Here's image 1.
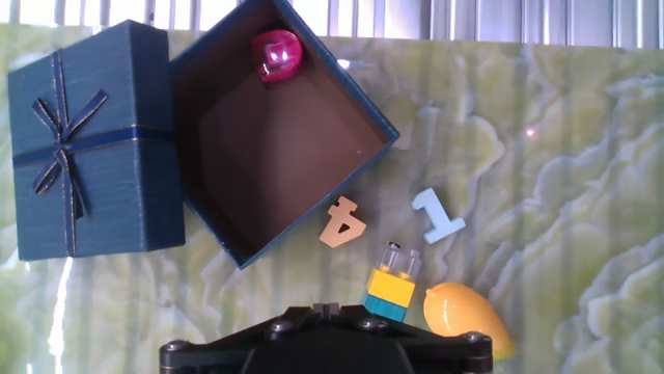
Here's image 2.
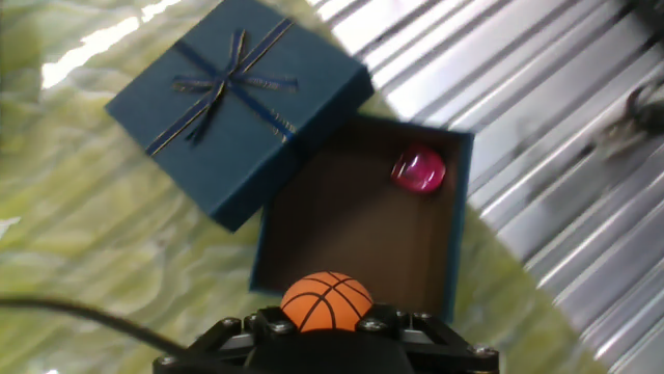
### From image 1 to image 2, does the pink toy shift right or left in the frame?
Right

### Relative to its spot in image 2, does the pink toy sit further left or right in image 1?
Left

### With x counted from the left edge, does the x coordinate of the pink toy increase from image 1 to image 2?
Yes

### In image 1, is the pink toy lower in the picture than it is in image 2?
No

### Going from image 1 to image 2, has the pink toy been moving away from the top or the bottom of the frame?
The top

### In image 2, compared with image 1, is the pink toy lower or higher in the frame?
Lower

